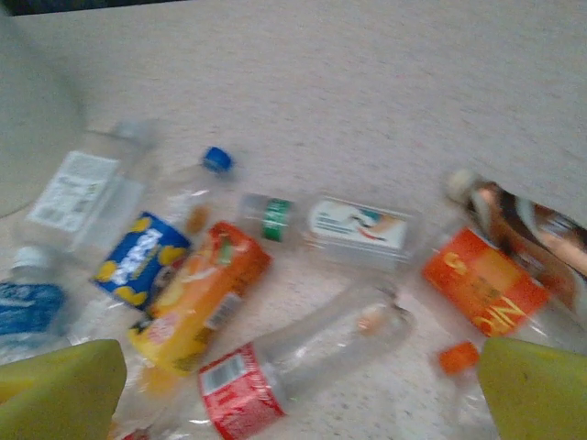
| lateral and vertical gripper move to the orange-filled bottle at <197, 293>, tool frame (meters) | left: 0.08, down: 0.11 |
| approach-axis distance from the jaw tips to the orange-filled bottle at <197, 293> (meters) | 0.16 |
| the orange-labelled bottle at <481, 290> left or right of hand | right |
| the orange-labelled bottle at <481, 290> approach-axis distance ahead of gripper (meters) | 0.15 |
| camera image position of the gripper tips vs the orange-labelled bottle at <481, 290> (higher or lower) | lower |
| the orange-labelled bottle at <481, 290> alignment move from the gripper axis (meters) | right: 0.14, down: 0.09 |
